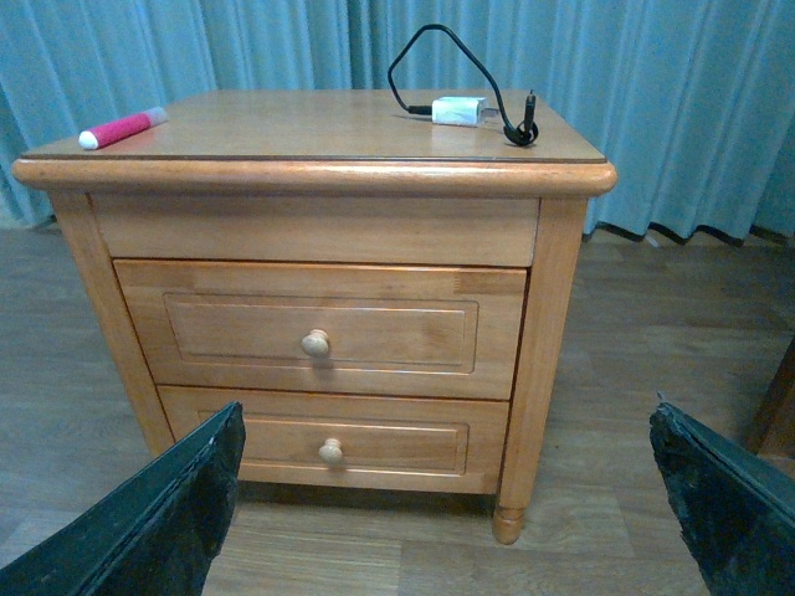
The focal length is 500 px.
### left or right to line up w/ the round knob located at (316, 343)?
left

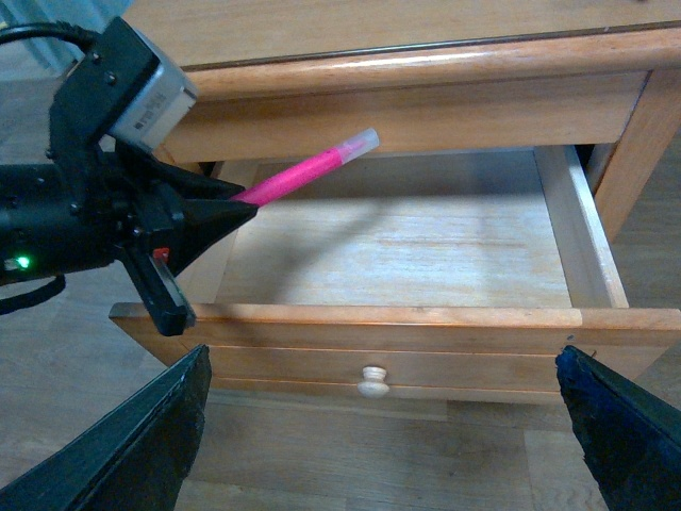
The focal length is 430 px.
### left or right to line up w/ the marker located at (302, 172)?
left

